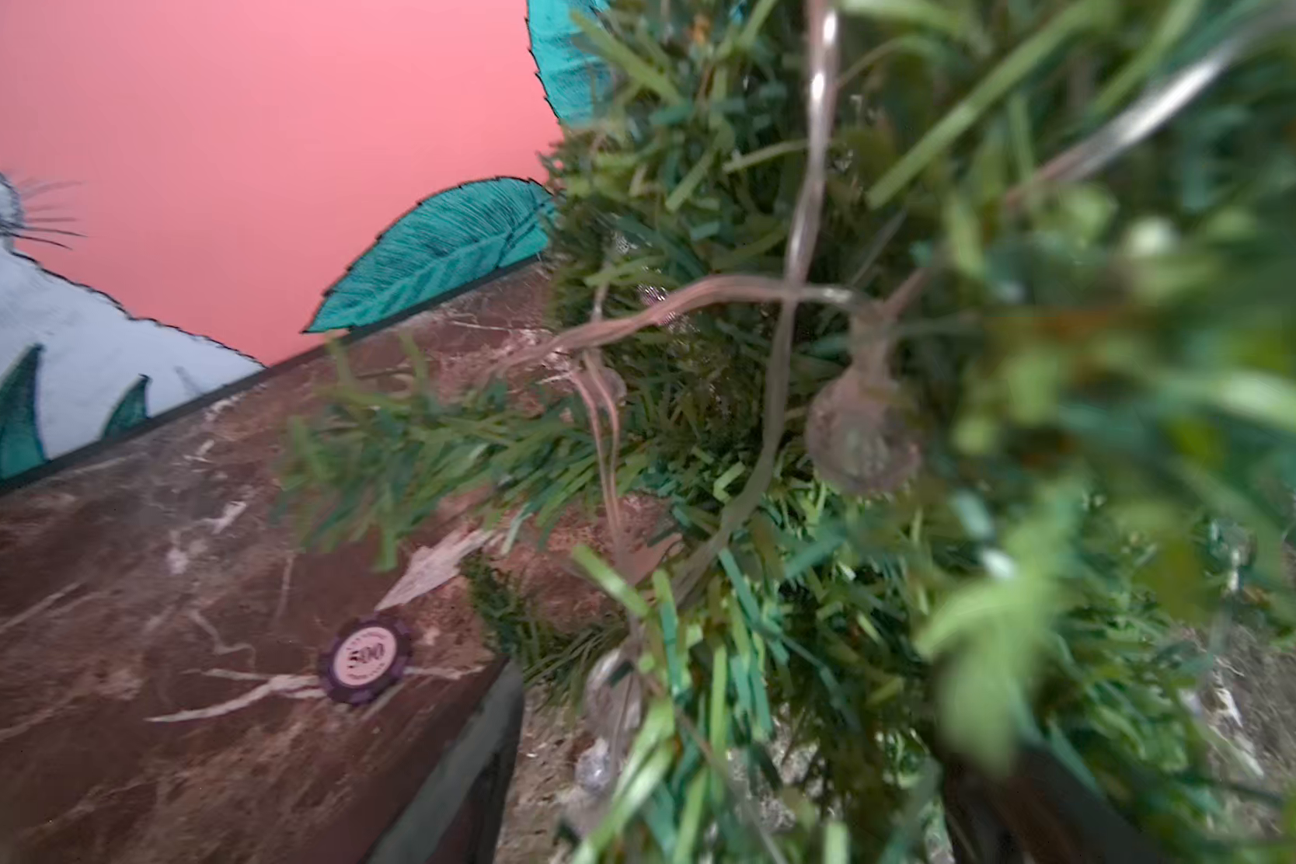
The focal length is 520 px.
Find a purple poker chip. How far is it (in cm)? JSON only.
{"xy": [364, 661], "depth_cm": 26.1}
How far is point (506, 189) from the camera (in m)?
0.49
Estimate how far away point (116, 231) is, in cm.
30.2
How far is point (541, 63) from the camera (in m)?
0.45
